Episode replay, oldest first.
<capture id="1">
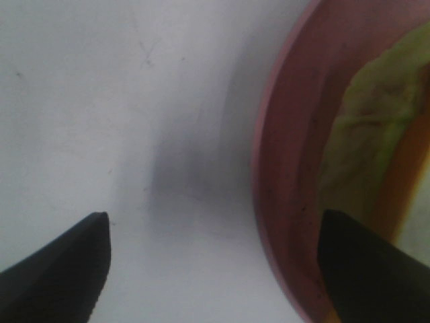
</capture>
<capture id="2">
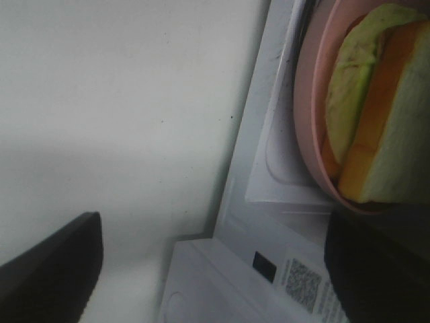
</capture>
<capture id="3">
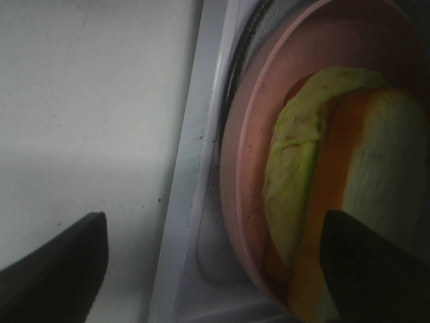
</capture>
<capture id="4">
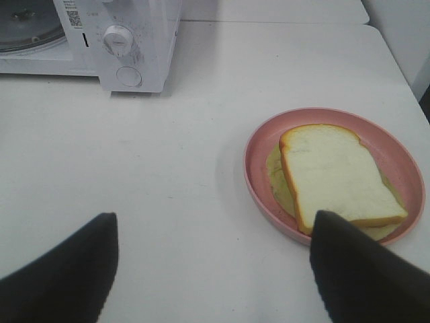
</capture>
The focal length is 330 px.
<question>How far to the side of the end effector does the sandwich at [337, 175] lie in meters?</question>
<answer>right 0.141</answer>
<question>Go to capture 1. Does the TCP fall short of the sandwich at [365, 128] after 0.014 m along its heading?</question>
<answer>Yes</answer>
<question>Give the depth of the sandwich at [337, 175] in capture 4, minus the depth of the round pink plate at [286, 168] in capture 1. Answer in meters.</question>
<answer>0.208</answer>
